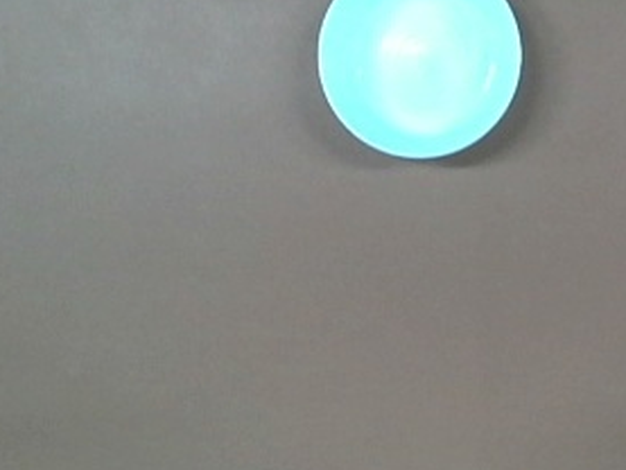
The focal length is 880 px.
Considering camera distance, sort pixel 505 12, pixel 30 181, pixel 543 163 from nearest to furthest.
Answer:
pixel 505 12 < pixel 543 163 < pixel 30 181

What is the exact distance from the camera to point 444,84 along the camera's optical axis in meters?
0.540

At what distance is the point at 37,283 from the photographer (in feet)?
2.038

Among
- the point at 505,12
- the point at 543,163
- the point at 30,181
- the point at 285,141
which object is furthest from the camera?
the point at 30,181

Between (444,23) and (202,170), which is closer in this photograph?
(444,23)

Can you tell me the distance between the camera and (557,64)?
1.729 feet

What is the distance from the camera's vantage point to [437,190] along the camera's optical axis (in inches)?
21.78

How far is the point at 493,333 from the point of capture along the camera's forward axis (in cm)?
55.6

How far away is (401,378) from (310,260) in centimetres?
9.6

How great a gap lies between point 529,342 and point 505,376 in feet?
0.090

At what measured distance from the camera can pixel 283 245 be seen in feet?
1.903

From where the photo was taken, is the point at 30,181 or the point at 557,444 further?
the point at 30,181

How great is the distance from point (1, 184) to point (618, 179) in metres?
0.404

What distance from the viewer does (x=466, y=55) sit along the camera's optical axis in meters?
0.534

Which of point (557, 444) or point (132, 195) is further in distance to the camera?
point (132, 195)

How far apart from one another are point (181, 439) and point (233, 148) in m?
0.198

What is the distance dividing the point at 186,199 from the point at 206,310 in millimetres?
74

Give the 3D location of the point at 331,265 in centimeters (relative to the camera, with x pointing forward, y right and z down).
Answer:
(57.5, 1.3, 1.9)

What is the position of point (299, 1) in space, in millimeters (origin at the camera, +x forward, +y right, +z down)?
(559, -8, -149)

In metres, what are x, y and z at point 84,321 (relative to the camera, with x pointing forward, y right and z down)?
(0.617, -0.149, 0.057)

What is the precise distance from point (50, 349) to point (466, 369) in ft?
0.915

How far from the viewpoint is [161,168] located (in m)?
0.592

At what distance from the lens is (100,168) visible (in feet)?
1.974
